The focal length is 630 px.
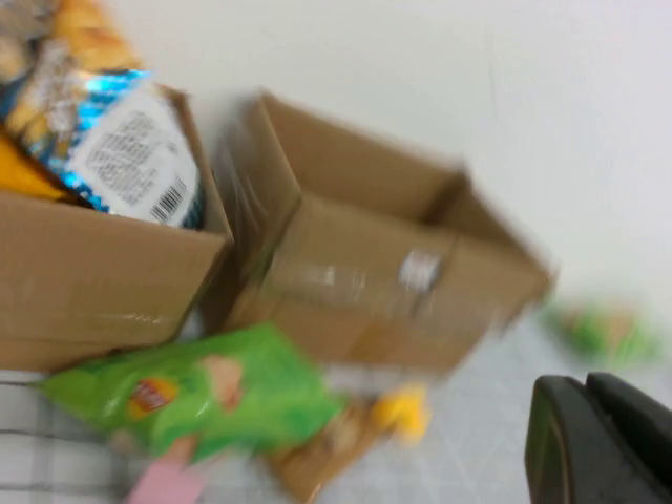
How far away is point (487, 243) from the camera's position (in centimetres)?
65.2

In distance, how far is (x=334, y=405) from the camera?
0.480m

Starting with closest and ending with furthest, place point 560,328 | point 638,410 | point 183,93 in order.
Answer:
point 638,410 < point 183,93 < point 560,328

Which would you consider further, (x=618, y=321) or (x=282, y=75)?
(x=618, y=321)

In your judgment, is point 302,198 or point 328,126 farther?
point 328,126

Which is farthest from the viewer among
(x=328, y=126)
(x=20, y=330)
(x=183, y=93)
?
(x=328, y=126)

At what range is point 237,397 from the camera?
412 millimetres

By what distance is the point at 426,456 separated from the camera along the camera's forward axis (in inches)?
23.87

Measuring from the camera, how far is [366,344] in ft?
1.935

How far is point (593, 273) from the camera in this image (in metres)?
0.905

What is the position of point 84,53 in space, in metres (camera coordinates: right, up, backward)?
(-0.150, 0.126, -0.388)

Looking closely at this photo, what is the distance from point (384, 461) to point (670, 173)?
0.549 meters

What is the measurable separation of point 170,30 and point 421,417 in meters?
0.397

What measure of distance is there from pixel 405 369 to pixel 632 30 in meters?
0.417

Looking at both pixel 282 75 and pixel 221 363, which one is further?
pixel 282 75

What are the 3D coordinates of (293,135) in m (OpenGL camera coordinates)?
(-0.036, 0.119, -0.604)

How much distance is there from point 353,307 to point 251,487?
6.57 inches

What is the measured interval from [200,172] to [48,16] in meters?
0.146

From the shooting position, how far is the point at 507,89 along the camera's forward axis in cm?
65.8

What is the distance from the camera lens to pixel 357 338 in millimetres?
578

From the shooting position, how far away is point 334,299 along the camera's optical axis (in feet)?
1.721

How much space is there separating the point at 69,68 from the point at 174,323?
18.3 centimetres

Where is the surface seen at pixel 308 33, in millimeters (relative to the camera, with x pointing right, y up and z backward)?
(-21, 201, -563)
